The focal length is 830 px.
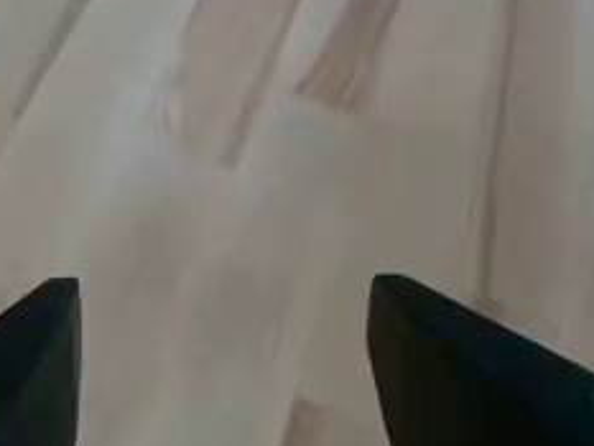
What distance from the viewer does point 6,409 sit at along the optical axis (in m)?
0.069

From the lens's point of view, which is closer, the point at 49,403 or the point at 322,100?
the point at 49,403

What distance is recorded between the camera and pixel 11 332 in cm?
8.5

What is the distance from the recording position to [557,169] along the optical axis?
0.369m

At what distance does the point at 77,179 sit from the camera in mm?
303

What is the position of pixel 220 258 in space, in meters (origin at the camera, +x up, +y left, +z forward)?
(-0.013, 0.029, 0.303)

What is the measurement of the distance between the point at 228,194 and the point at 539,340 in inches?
4.93

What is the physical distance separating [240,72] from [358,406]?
0.148 m

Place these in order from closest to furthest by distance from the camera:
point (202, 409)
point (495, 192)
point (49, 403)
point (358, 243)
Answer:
point (49, 403) → point (202, 409) → point (358, 243) → point (495, 192)

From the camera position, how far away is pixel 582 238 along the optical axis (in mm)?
353

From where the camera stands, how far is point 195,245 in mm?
303

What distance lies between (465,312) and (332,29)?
299mm

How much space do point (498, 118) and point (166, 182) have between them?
152 millimetres

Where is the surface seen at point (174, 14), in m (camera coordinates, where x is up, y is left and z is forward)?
(0.093, 0.055, 0.360)

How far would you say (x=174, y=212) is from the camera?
30.7cm

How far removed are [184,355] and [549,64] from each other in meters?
0.228

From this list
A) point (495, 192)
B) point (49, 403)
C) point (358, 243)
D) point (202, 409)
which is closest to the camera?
point (49, 403)

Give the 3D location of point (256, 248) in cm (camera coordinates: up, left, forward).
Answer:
(-0.9, 1.6, 30.9)

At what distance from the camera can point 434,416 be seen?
91 mm

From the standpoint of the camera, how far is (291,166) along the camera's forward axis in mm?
333

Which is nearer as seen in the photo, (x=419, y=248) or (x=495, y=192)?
(x=419, y=248)

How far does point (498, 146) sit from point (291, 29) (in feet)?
0.335
